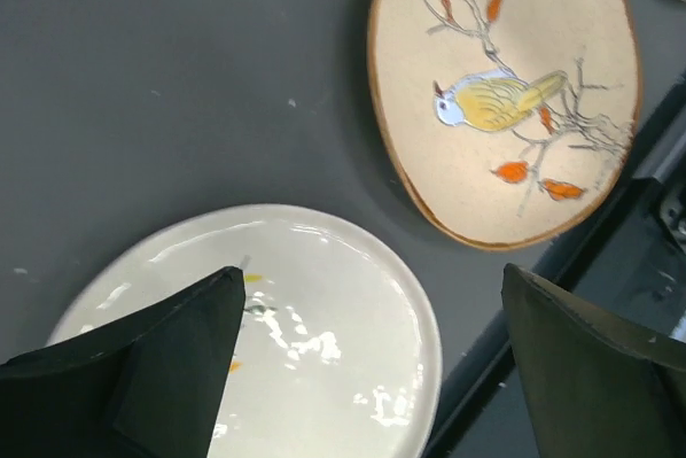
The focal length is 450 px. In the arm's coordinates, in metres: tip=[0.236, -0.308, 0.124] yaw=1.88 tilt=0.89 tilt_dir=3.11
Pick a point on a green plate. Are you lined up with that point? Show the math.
Green plate: at (318, 369)
Going straight down, the gripper lands at: (301, 245)
Error right in the picture ≈ 0.009 m
Error up in the picture ≈ -0.072 m
Picture right, in the arm's axes = (cos(yaw), sin(yaw)) = (cos(1.88), sin(1.88)) = (-0.304, 0.953)
Picture up, in the arm's axes = (-sin(yaw), cos(yaw)) = (-0.953, -0.304)
Move = error right × picture right + error up × picture up = 0.009 × (-0.304, 0.953) + (-0.072) × (-0.953, -0.304) = (0.066, 0.030) m
New position = tip + move = (0.236, -0.308) + (0.066, 0.030) = (0.302, -0.278) m
Distance to move = √(0.066² + 0.030²) = 0.072 m
Lined up (within 0.02 m)? 0.072 ≥ 0.02, so no
